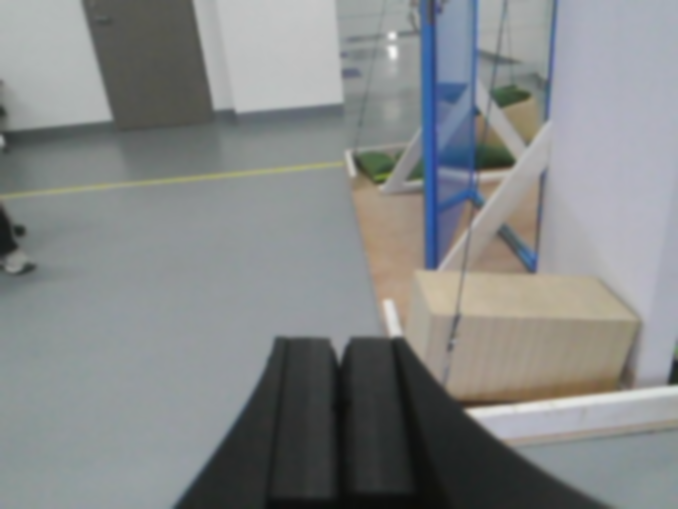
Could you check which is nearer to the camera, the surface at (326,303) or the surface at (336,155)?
the surface at (326,303)
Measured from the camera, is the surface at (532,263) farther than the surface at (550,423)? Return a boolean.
true
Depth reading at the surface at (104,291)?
~2.2 m
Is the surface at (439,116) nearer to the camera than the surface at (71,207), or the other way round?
the surface at (439,116)
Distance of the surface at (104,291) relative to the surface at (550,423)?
~1.7 m
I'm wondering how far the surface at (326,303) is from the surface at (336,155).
~1.9 m
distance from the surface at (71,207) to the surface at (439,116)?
~2.4 m
